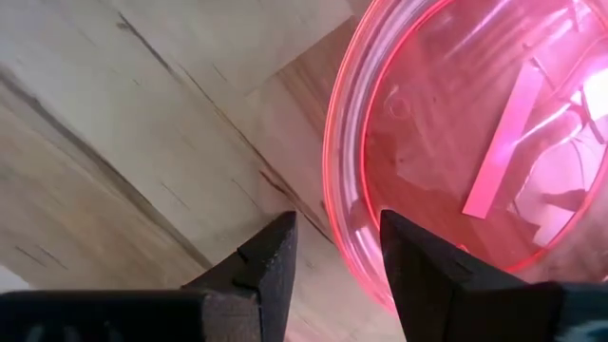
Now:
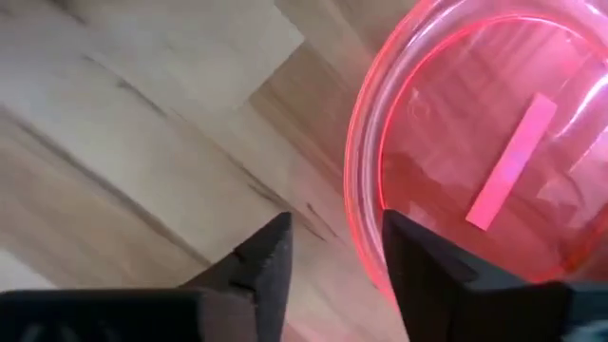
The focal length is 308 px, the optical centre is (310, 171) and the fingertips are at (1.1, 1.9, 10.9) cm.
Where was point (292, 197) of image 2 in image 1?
[306, 192]
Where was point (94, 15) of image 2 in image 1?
out of view
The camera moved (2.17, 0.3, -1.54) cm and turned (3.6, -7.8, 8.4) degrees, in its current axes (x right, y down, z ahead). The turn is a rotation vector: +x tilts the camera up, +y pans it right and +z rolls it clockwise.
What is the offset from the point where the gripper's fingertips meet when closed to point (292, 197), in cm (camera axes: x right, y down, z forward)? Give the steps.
In image 1: (306, 192)
Lens distortion: small
With the camera's turn undone = (306, 192) rotated by (-3.6, 7.8, -8.4) degrees = (353, 209)
Disparity in x = 353 - 292 = 61 px
Pixels from centre = 353 - 310 = 43 px
Depth = (focal length * move right - pixels from centre * move ahead) / disparity = (308 * 2.17 - 43 * (-1.54)) / 61 = (668.36 - (-66.22)) / 61 = 734.58 / 61 = 12.0 cm
Right of the camera = (x - centre x) * depth / focal length = (292 - 310) * 12.0 / 308 = -0.7 cm
Down from the camera = (y - centre y) * depth / focal length = (197 - 171) * 12.0 / 308 = 1.0 cm
Offset = (right, down, depth) - fingertips = (-0.7, 1.0, 12.0) - (1.1, 1.9, 10.9) = (-1.8, -0.9, 1.1) cm
Between the fingers? maybe
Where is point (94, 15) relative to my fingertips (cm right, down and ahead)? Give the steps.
In image 1: out of view, so can't triangulate
Depth ≈ 10.3 cm
Right of the camera = (x - centre x) * depth / focal length = (94 - 310) * 10.3 / 308 = -7.2 cm
Down from the camera = (y - centre y) * depth / focal length = (15 - 171) * 10.3 / 308 = -5.2 cm
Offset = (right, down, depth) - fingertips = (-7.2, -5.2, 10.3) - (1.1, 1.9, 10.9) = (-8.3, -7.1, -0.6) cm
Between the fingers? no
